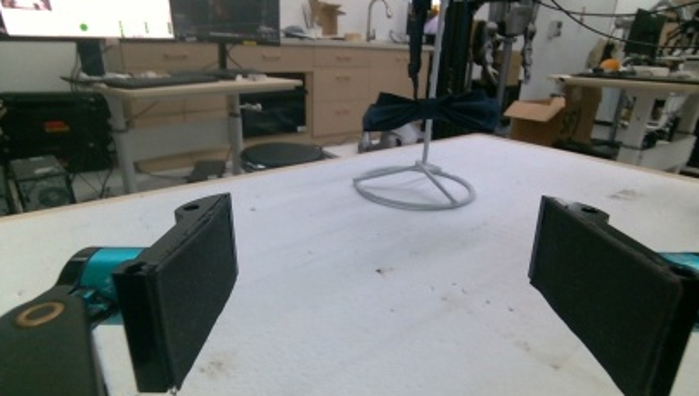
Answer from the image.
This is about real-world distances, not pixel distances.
Measured point to point, the spot at (272, 194) and the spot at (267, 106) are 254 cm apart.
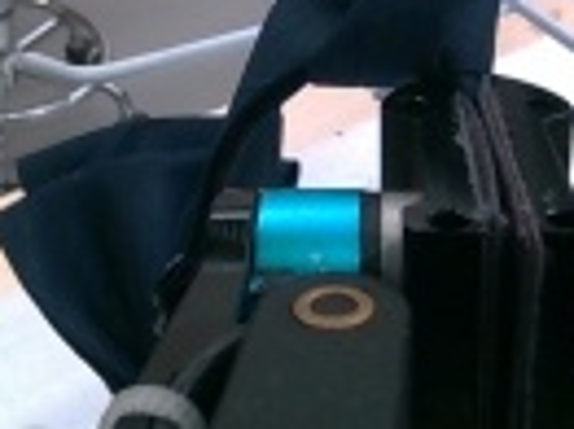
Measured point to point, the spot at (519, 269) and the spot at (10, 422) are 30 cm apart.
